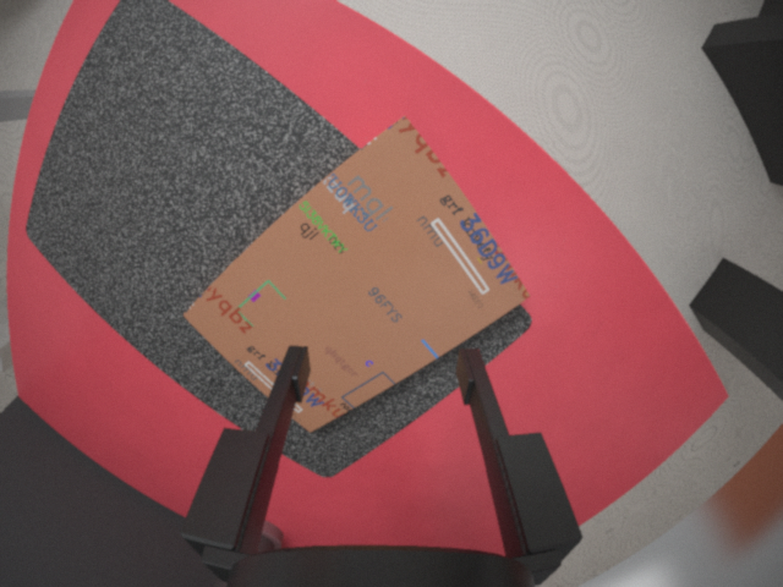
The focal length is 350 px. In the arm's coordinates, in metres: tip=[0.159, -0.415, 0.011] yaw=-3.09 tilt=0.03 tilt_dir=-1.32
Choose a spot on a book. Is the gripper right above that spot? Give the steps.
Book: pixel (361, 279)
Spot straight below the gripper: (385, 294)
Error right in the picture ≈ -0.016 m
Error up in the picture ≈ 0.011 m
Picture right, in the arm's axes = (cos(yaw), sin(yaw)) = (cos(-3.09), sin(-3.09)) = (-0.999, -0.052)
Picture up, in the arm's axes = (-sin(yaw), cos(yaw)) = (0.052, -0.999)
Move = error right × picture right + error up × picture up = -0.016 × (-0.999, -0.052) + 0.011 × (0.052, -0.999) = (0.017, -0.010) m
Target = tip + move = (0.159, -0.415) + (0.017, -0.010) = (0.176, -0.425) m
Length of the move = √(0.017² + (-0.010)²) = 0.01972 m
Lined up (within 0.02 m)? 0.01972 < 0.02, so yes
